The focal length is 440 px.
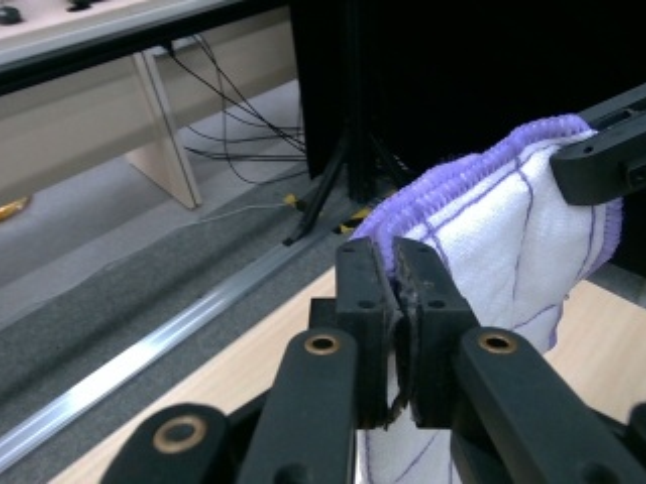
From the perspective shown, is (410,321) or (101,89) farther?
(101,89)

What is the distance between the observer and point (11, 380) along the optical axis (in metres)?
1.24

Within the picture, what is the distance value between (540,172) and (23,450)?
1321 mm

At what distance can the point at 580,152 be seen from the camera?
0.13 m

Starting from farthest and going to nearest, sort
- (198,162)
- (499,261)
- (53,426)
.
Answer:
(198,162), (53,426), (499,261)

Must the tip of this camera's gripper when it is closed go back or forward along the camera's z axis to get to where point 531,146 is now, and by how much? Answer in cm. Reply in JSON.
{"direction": "forward", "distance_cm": 3.1}

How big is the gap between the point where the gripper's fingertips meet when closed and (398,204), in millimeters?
23

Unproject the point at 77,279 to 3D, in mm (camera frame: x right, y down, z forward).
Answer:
(-820, 126, 1510)

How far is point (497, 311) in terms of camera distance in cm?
15.4

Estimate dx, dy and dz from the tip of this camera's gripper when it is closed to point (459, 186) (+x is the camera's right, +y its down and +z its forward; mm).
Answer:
(27, -25, 23)

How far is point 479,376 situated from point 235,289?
54.40 inches

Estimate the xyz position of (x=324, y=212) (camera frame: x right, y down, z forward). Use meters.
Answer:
(0.006, -0.110, 1.657)

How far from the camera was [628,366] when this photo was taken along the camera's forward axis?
0.43m

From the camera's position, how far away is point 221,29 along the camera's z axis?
1479 millimetres

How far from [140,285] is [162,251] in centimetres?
16.5

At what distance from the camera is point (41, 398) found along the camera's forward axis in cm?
118.5

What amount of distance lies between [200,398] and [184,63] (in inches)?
50.70

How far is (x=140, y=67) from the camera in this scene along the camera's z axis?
1365 mm

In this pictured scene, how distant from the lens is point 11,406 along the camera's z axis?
46.30 inches

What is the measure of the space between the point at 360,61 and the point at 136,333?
3.392 feet

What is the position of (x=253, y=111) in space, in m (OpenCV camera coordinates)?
(-0.316, -0.598, 2.031)

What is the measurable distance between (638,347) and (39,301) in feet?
5.26

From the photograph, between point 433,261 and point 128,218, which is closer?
point 433,261

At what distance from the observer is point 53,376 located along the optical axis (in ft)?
4.05

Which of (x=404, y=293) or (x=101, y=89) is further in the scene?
(x=101, y=89)

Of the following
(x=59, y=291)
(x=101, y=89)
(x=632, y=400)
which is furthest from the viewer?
(x=59, y=291)

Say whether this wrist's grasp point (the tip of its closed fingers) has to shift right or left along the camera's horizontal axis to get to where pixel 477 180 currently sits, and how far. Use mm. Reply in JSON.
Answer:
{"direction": "right", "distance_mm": 35}
